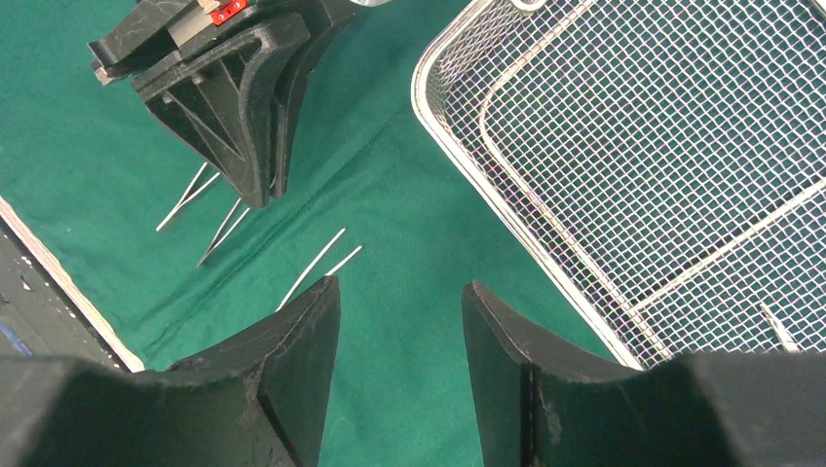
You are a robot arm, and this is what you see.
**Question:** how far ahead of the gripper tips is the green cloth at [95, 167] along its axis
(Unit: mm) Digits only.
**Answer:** 159

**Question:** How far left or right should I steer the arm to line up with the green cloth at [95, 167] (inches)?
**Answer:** 9.0 to the left

